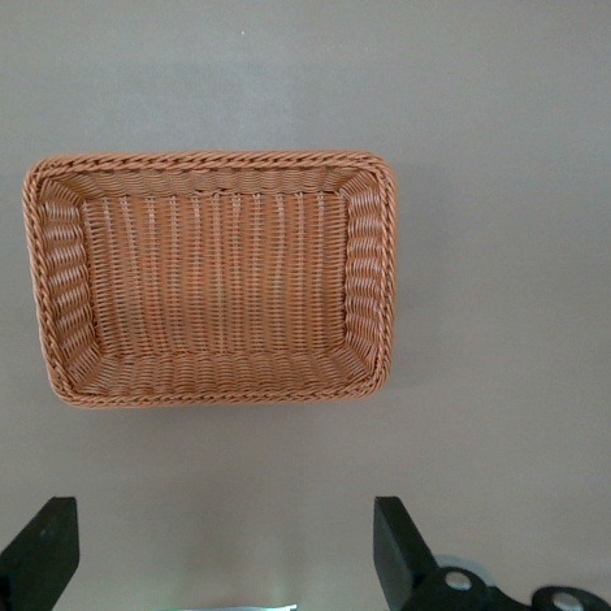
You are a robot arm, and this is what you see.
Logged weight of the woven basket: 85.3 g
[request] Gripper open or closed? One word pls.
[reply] Open
[request] Roughly how long would you say the brown basket at x=215, y=160 is? Use inches. Number only.
[reply] 13.4
[request] What distance separates the brown basket at x=215, y=160 from the camera? Use inches. Number only.
[reply] 17.8
[request] Quick check: width of the brown basket at x=215, y=160? Use inches. Number only.
[reply] 9.4
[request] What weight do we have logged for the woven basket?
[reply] The woven basket's logged weight is 85.3 g.
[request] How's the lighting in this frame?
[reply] It's soft and fairly even, with only faint shadows on the grey surface.
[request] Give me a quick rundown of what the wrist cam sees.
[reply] An empty, rectangular brown woven basket sits on a plain grey surface. Two black gripper fingers come in at the bottom corners, and a sliver of something pale with a teal edge shows at the bottom edge.
